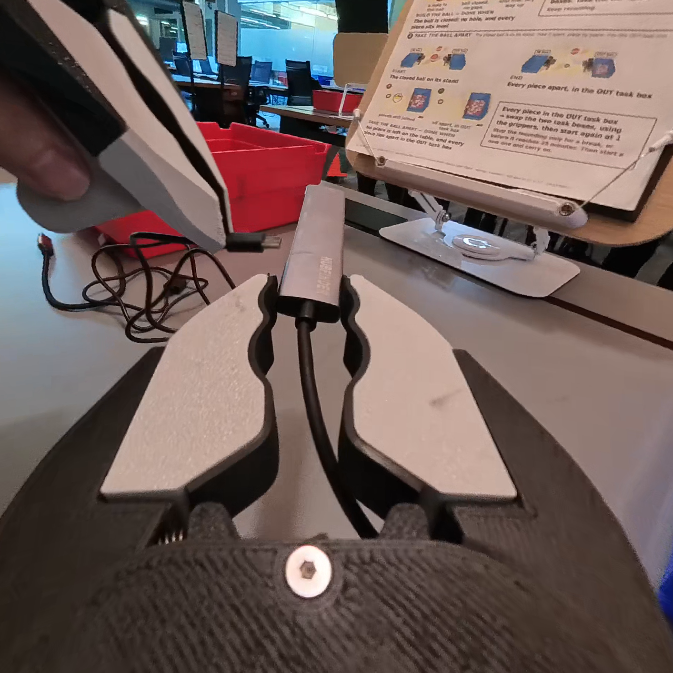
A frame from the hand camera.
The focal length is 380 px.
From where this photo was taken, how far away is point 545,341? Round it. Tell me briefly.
It's about 0.36 m away.

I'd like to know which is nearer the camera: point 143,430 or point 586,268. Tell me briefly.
Point 143,430 is closest.

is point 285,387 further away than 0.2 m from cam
yes

